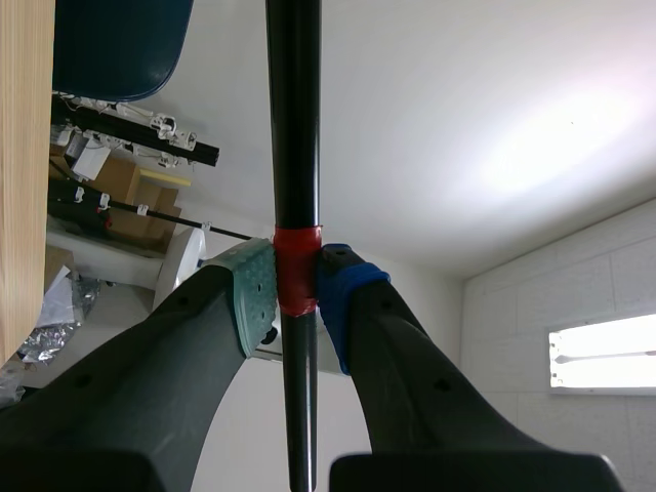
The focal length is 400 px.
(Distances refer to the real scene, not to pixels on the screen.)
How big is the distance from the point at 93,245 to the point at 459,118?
185.3cm

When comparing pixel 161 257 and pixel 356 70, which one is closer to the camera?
pixel 356 70

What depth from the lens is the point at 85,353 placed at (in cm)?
218.6

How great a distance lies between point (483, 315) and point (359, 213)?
1.121 metres

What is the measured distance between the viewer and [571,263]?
6.703ft

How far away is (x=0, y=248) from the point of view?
1.255 ft

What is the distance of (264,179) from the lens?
208.1cm

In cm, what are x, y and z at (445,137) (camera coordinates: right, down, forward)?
(44.2, -42.2, 159.3)

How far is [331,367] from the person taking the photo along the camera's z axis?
101.80 inches

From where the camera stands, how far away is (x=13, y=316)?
0.443m

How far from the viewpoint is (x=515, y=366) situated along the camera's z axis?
223.7 centimetres

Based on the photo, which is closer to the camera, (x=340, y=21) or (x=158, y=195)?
(x=340, y=21)

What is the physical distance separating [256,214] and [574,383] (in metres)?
1.896

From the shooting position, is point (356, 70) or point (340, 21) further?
point (356, 70)

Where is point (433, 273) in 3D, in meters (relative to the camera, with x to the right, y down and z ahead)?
(0.720, 0.214, 2.928)

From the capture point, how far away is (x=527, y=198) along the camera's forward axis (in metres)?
1.874

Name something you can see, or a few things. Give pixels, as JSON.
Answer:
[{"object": "red tape band", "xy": [295, 268]}]

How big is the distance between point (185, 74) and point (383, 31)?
0.764 meters
